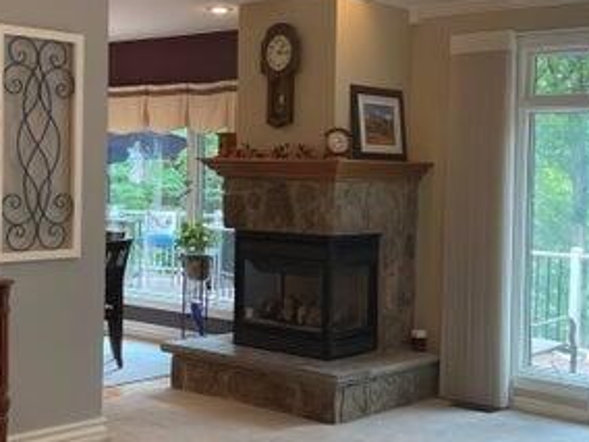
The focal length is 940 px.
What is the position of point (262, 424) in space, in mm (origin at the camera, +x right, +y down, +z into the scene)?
(-185, 1178, 5494)

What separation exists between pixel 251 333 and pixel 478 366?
151cm

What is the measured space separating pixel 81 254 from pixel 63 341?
0.46 meters

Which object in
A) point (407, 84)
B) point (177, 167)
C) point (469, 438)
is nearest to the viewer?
point (469, 438)

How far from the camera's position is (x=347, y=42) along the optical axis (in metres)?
6.01

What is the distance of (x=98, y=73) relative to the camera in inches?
199

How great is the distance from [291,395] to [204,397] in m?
0.71

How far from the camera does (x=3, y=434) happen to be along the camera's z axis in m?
4.20

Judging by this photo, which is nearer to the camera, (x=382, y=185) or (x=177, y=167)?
(x=382, y=185)

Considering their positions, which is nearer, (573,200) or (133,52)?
(573,200)

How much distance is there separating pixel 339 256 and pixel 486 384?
124 centimetres

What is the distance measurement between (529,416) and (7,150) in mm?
3455

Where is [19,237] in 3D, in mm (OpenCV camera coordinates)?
(-1374, 82, 4762)

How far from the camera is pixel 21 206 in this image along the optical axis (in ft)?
15.6

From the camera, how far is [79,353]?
505cm

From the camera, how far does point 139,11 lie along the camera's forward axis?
23.0ft

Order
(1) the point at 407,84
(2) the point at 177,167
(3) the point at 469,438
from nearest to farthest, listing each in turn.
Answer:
(3) the point at 469,438
(1) the point at 407,84
(2) the point at 177,167

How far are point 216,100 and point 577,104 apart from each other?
3.26 meters

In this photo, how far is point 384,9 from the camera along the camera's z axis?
6.27m

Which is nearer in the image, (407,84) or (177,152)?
(407,84)

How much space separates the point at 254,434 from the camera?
5.27m

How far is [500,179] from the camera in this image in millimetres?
5910

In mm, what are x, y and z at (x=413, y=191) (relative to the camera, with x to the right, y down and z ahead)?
(811, -198, 6385)
